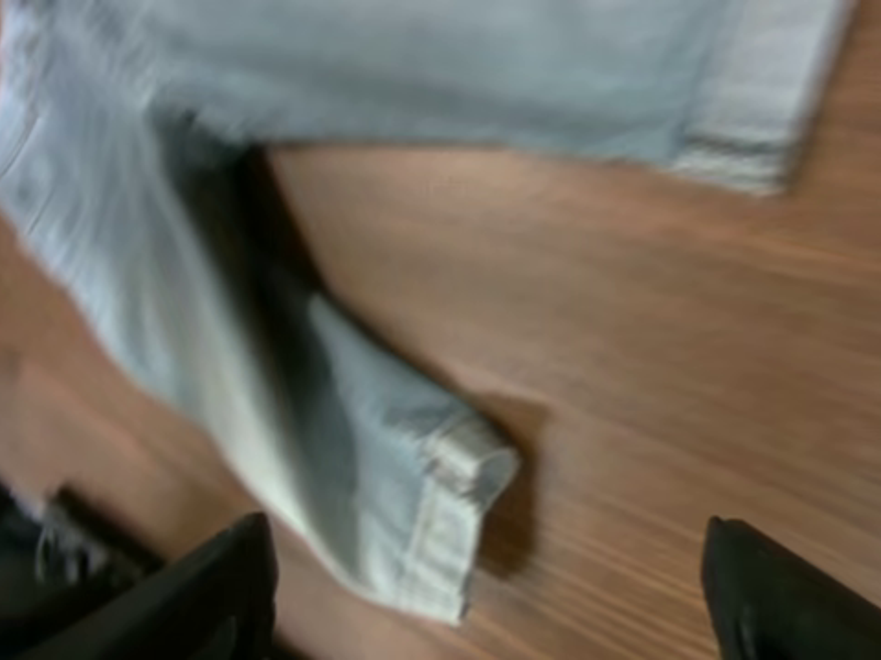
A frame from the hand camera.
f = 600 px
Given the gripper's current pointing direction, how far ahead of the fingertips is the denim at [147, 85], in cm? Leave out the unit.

33.1

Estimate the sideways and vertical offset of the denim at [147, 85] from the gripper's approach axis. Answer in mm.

227 to the left / 56 up

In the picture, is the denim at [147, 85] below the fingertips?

no

